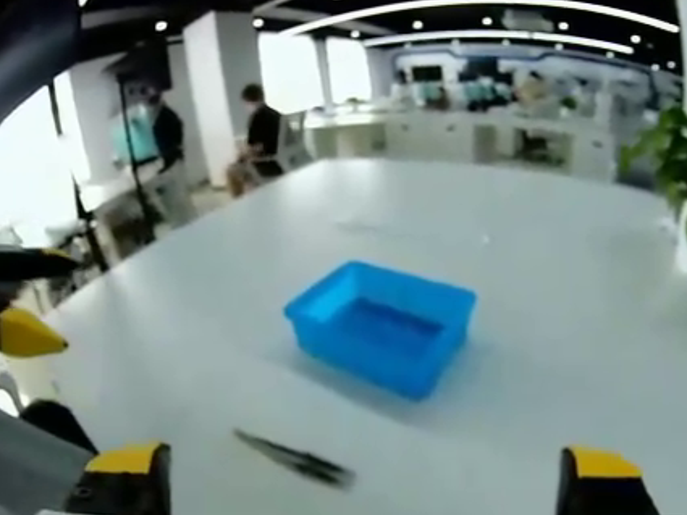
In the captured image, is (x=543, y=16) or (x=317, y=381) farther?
(x=543, y=16)

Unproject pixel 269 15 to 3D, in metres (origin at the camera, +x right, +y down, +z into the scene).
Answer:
(-0.950, -2.979, 3.346)

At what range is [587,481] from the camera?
61 mm

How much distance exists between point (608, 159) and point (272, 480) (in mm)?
2661

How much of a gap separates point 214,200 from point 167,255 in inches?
106.75

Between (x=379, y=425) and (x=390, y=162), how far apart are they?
1.035 m

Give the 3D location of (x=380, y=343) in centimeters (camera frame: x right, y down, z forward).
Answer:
(4.2, 9.7, 37.5)

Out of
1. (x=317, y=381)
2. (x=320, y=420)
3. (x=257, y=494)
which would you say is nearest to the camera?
(x=257, y=494)

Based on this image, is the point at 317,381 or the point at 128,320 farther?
the point at 128,320

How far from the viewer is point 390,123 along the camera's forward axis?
8.732ft

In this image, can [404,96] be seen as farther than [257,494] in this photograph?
Yes

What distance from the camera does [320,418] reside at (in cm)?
29.4

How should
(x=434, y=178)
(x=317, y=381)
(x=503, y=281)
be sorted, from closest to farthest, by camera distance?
(x=317, y=381) → (x=503, y=281) → (x=434, y=178)

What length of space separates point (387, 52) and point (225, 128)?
3.203 meters

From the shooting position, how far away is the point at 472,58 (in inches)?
172.23

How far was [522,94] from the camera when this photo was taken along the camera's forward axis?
3.890 meters

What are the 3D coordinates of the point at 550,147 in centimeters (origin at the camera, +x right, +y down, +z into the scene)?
(280.1, -156.1, 389.3)

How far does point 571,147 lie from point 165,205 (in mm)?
3014

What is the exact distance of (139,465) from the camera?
7.7 centimetres

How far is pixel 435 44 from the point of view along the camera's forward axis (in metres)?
4.554

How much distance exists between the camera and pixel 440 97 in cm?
435.2

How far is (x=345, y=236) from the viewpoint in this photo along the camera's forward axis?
2.121 feet

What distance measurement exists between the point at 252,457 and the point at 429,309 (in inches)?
9.97
